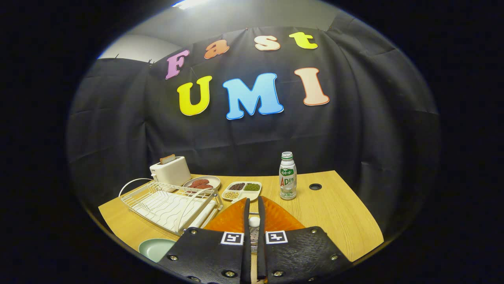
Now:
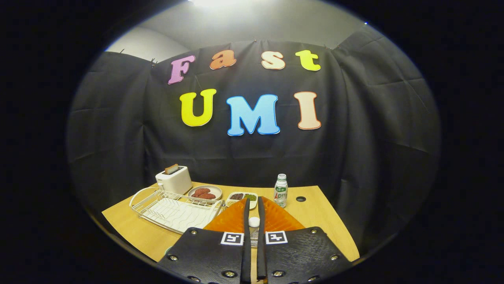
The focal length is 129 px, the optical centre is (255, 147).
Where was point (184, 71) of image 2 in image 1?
[180, 65]
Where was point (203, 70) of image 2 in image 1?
[198, 61]
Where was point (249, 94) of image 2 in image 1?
[245, 75]
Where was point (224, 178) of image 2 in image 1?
[227, 168]
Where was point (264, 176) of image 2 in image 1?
[270, 162]
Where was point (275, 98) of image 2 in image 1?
[273, 75]
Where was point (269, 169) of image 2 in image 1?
[276, 153]
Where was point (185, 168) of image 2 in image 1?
[182, 157]
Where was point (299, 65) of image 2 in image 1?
[295, 45]
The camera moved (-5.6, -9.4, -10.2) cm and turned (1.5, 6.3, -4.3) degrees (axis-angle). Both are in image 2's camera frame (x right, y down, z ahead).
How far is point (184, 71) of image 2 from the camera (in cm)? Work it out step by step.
Match in image 1: (180, 65)
Lens distortion: too large to triangulate
Depth ≈ 78.8 cm
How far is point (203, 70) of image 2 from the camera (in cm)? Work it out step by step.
Match in image 1: (198, 61)
Lens distortion: too large to triangulate
Depth ≈ 79.0 cm
